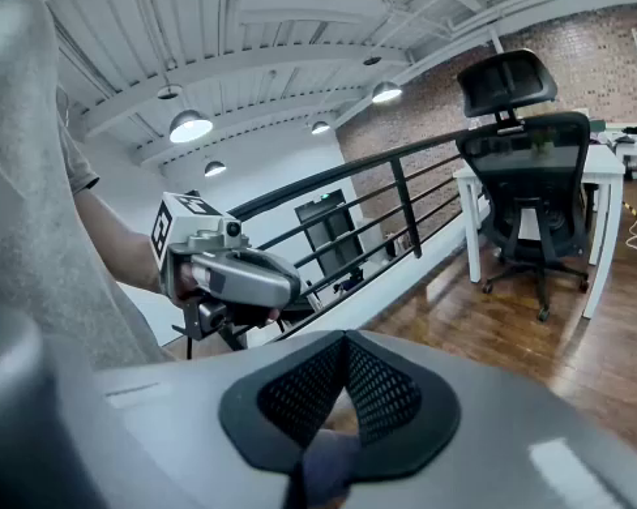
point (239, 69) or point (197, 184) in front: point (239, 69)
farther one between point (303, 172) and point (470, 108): point (303, 172)
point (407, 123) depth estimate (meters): 3.5
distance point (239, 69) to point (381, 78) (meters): 3.6
